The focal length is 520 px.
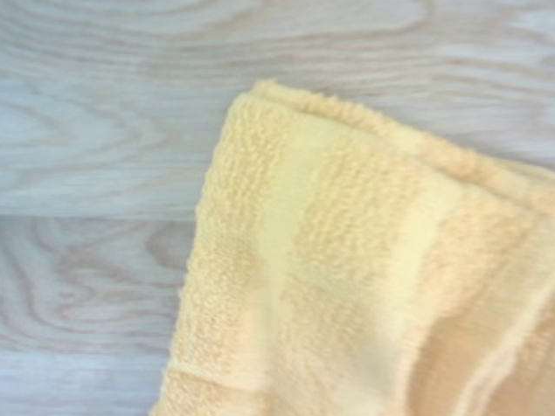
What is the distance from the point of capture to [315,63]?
0.683ft

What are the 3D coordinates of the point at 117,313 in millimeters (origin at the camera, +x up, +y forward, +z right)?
(-41, 204, -62)

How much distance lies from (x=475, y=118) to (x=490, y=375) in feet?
0.329

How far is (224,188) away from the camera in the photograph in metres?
0.201

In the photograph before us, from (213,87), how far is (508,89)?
11.8cm

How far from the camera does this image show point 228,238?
0.658 feet

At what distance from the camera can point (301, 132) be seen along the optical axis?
0.197 metres

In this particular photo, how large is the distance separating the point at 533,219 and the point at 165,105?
0.486ft

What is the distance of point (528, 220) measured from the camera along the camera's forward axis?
7.86 inches

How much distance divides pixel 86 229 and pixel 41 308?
1.36 inches

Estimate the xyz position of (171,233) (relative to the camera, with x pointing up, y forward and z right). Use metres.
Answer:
(-0.010, 0.205, -0.041)

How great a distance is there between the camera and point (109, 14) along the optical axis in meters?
0.207

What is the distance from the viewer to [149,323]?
0.671 feet

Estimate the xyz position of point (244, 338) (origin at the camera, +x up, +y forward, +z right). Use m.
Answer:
(-0.050, 0.199, -0.013)

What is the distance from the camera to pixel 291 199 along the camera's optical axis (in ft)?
0.639

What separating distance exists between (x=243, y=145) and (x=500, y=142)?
0.103 meters

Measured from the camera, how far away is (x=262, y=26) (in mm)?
208

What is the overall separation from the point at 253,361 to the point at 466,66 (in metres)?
0.143
